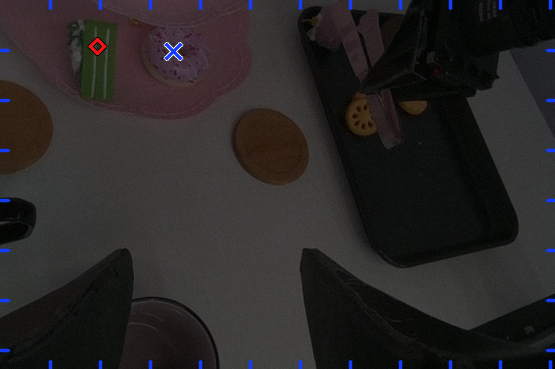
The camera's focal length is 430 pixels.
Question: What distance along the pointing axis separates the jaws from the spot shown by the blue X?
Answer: 31.8 centimetres

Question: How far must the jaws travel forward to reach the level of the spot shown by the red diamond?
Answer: 27.4 centimetres

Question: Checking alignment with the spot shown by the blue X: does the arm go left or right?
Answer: Left

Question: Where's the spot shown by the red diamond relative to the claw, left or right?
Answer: Left

